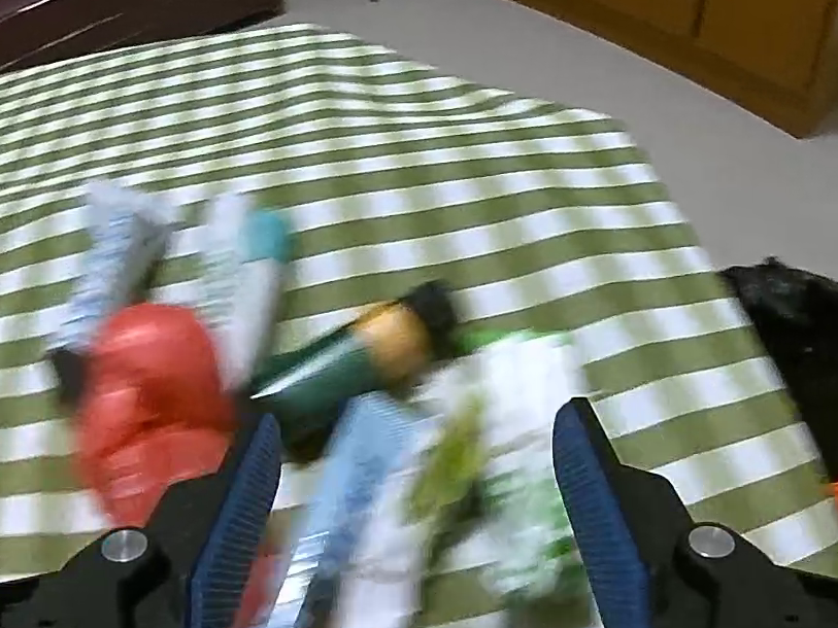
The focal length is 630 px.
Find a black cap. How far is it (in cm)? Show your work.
Position in the image: (432, 300)
Endpoints: (419, 285), (452, 338)
Apparent size = √((452 − 419)² + (338 − 285)²) = 62 px
Real size ≈ 1.9 cm
Depth = focal length × real size ÷ apparent size = 630 × 1.9 ÷ 62 = 19.3 cm
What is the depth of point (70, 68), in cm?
42.0
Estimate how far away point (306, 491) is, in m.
0.169
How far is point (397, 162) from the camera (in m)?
0.270
